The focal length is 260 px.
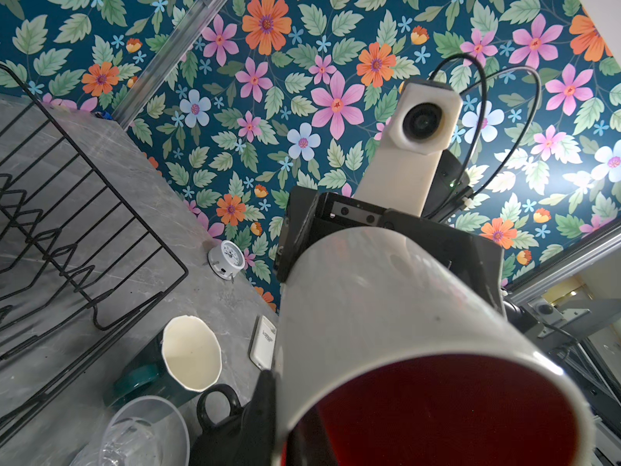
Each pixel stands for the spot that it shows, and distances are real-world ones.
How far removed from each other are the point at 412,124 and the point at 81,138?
62.8 cm

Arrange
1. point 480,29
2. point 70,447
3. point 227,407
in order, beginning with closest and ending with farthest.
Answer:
point 70,447 < point 227,407 < point 480,29

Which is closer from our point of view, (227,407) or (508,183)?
(227,407)

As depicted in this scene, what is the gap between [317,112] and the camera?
2.194 ft

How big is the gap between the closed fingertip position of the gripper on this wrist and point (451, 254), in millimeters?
145

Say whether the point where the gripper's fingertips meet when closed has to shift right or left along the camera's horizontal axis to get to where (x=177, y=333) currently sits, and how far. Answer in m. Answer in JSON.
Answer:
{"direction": "left", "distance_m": 0.144}

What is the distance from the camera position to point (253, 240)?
76.2cm

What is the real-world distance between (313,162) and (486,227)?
475mm

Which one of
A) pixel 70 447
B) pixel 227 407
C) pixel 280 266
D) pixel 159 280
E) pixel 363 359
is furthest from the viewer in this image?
pixel 159 280

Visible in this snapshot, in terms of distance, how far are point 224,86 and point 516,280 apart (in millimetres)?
910

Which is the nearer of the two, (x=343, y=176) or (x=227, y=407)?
(x=227, y=407)

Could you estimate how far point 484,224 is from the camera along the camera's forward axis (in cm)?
71.9

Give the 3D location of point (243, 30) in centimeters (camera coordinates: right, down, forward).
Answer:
(-16.9, -46.3, 62.8)

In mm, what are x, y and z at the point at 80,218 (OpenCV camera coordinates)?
(-369, -23, 381)

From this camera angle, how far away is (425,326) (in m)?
0.065

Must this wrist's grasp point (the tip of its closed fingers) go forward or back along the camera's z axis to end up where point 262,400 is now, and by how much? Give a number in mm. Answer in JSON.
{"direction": "back", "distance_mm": 19}

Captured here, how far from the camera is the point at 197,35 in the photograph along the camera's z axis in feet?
2.060

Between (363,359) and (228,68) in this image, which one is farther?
(228,68)

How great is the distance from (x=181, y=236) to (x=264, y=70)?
43.6 cm

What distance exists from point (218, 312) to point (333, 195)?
42.7cm

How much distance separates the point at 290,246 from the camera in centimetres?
14.0

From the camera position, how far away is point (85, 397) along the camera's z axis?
0.262 m

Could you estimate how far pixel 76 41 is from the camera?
0.451 m

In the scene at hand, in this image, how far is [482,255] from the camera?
163mm

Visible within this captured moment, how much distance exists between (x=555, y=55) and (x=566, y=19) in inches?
2.37

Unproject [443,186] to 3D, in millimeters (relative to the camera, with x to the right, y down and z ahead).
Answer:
(123, -41, 258)

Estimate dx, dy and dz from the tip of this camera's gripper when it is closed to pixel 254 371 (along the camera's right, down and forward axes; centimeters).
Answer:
(-10.7, 21.2, 42.5)
